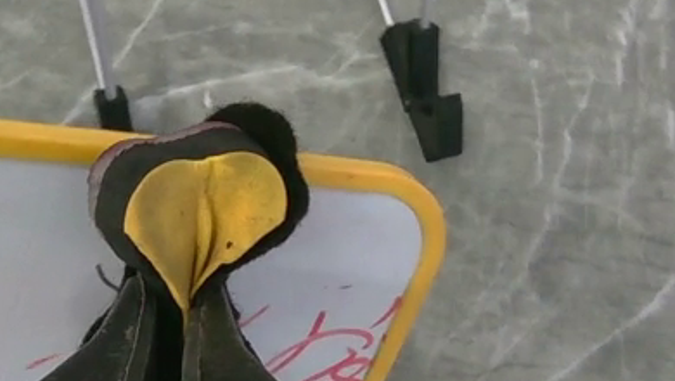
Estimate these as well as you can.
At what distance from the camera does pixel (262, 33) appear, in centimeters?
38.8 cm
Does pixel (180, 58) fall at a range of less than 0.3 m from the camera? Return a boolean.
false
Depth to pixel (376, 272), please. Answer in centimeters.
17.6 cm
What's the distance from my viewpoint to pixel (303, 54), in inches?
15.4 in
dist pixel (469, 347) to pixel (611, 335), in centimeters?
7.2 cm
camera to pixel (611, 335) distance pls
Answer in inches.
15.2 in
